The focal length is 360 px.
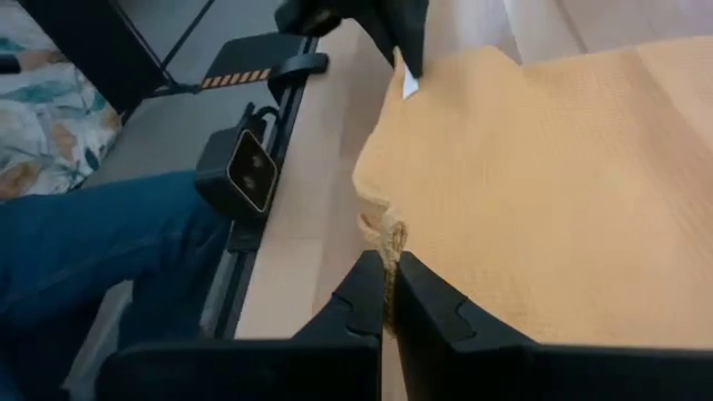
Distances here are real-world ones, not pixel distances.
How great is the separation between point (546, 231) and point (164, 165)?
1.774 m

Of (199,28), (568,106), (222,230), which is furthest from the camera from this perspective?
(199,28)

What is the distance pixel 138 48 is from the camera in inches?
76.36

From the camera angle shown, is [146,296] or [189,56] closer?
[146,296]

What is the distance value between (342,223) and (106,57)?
86.31 inches

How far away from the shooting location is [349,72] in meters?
0.331

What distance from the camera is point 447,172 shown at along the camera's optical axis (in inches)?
9.03

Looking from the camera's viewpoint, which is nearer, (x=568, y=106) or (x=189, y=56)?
(x=568, y=106)

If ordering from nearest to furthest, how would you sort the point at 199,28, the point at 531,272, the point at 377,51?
the point at 531,272, the point at 377,51, the point at 199,28

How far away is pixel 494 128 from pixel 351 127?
0.107 meters

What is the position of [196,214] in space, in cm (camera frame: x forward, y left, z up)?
(61.2, 27.3, -2.1)

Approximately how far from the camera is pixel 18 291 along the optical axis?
1.931 ft

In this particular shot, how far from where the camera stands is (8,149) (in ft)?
5.133

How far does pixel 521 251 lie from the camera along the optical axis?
0.189 m

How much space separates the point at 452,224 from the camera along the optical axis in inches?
8.18

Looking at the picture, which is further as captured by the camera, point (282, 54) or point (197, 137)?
point (282, 54)

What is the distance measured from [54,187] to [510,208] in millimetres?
2142

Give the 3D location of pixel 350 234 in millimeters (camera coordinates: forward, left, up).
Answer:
(225, 4, -20)

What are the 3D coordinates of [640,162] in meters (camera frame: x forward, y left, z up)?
(0.202, -0.161, 0.023)

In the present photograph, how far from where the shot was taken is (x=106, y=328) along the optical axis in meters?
0.822

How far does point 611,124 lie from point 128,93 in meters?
2.328

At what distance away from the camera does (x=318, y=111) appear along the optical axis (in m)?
0.308

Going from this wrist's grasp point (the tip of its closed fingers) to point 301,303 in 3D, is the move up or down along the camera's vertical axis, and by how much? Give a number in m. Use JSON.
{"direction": "down", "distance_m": 0.039}

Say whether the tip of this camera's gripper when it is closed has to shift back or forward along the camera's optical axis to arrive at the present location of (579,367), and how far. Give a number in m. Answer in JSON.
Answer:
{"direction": "back", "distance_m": 0.075}

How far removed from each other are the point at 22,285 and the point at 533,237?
76.7cm

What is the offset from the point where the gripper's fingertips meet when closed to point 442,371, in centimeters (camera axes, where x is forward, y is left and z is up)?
(-4.7, -0.5, -1.1)

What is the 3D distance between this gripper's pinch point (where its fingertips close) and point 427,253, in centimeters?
9.6
